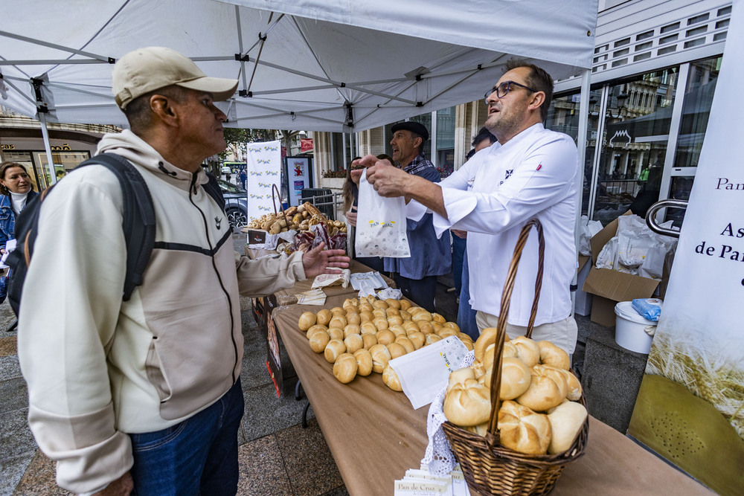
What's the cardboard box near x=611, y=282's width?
about 0.44 meters
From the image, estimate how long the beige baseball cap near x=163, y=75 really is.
about 0.25 meters
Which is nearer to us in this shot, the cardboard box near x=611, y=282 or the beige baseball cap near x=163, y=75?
the beige baseball cap
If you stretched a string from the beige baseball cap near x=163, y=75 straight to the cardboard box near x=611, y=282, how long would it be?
about 2.09 meters
